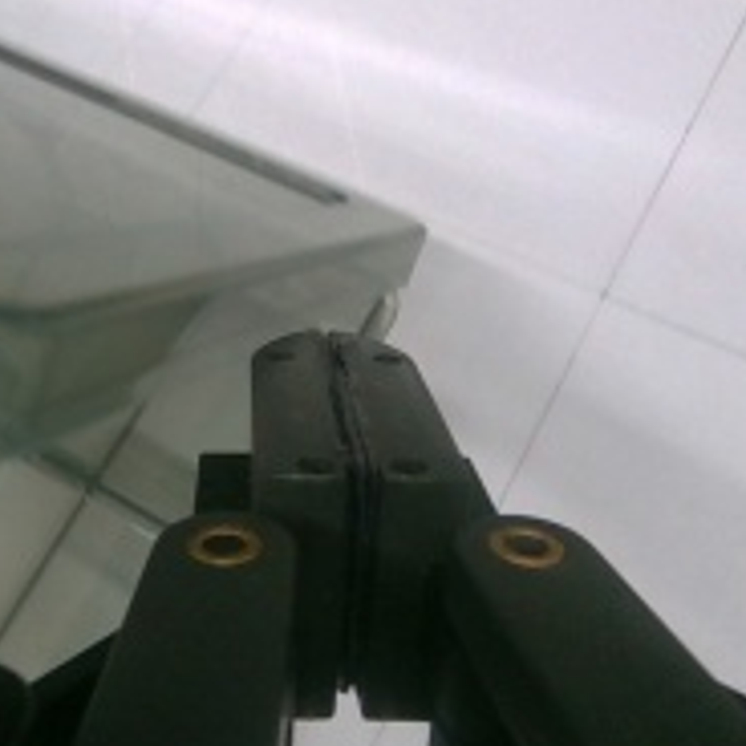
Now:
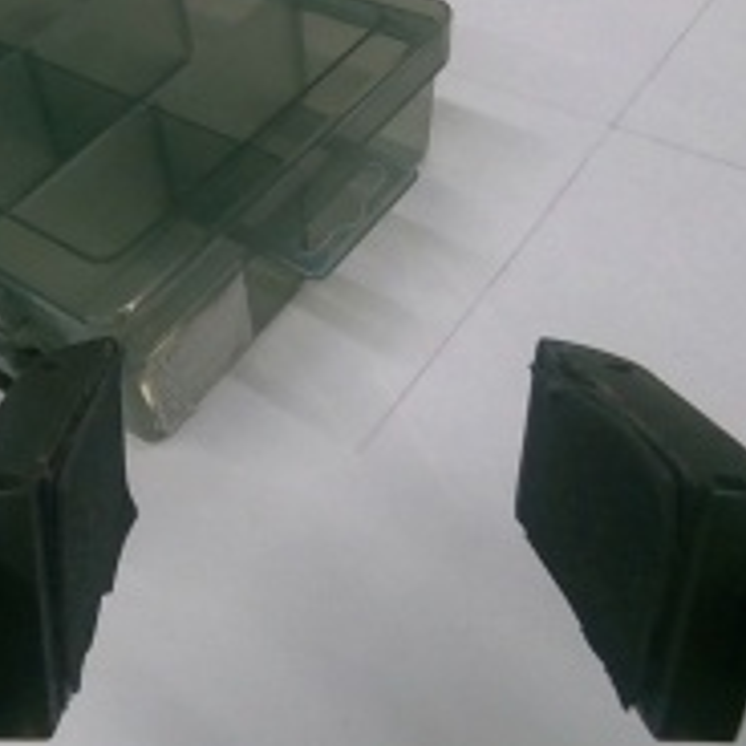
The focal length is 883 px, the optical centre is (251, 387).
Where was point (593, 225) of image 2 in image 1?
[582, 466]
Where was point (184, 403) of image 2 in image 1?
out of view
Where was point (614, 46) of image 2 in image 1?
[603, 150]
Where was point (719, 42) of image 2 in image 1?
[735, 135]
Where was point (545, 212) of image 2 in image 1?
[524, 449]
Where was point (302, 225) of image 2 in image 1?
hidden
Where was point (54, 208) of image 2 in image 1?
out of view
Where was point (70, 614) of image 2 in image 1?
on the gripper
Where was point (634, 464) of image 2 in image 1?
on the gripper
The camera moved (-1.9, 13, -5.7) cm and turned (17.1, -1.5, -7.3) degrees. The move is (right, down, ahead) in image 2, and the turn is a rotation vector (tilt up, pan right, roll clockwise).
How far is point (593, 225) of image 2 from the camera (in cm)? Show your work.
In image 1: (582, 466)
Lens distortion: small
Without the rotation = (582, 466) rotated by (-17.1, 1.5, 7.3) degrees = (606, 798)
Shift in y = 798 - 225 = 573 px
Pixels from centre = 798 - 387 = 411 px
Depth = (focal length * move down - pixels from centre * move ahead) / shift = (883 * 13 - 411 * (-5.7)) / 573 = (11479 - (-2342.7)) / 573 = 13821.7 / 573 = 24.1 cm
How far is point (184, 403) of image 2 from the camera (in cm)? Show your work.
In image 1: out of view, so can't triangulate
Depth by eye ≈ 21.1 cm
